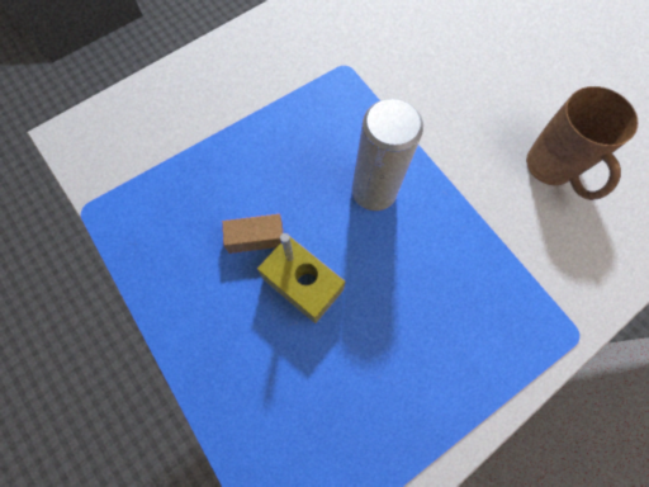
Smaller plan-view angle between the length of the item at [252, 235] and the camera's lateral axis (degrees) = 8
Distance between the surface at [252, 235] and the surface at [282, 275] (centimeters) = 6.0
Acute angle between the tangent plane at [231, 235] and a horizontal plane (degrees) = 0
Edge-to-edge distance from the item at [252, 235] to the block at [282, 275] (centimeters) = 0.6
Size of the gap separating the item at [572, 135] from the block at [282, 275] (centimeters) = 26.4
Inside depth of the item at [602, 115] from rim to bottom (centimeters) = 8.8
